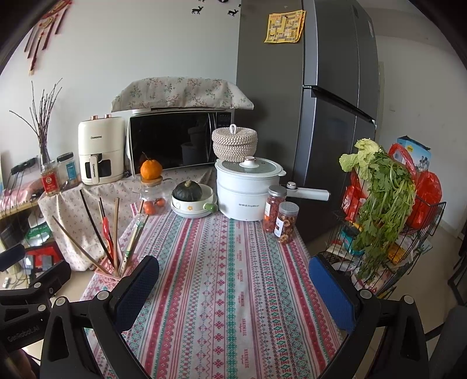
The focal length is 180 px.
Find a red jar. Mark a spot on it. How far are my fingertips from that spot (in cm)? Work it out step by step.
Where the fingertips would meet: pixel (236, 254), depth ~ 12.9 cm
Red jar: pixel (278, 194), depth ~ 51.8 cm
Ahead = object depth - fingertip depth = 51.8 - 12.9 = 38.9 cm
Right of the fingertips ~ 12.6 cm
Down from the fingertips ~ -6.9 cm
Total distance = sqrt(ahead**2 + right**2 + down**2) = sqrt(38.9**2 + 12.6**2 + (-6.9)**2) = 41.5 cm
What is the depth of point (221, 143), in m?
0.580
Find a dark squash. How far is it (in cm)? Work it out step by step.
Pixel: (187, 191)
Edges: (173, 190), (202, 190)
Size in pixels = 202 - 173 = 29 px
Actual size ~ 10.4 cm
Depth = focal length * actual size / size in pixels = 180 * 10.4 / 29 = 64.6 cm
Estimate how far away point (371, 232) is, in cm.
27.9
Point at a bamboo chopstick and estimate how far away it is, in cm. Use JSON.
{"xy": [95, 262], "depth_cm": 24.8}
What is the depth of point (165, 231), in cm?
55.3
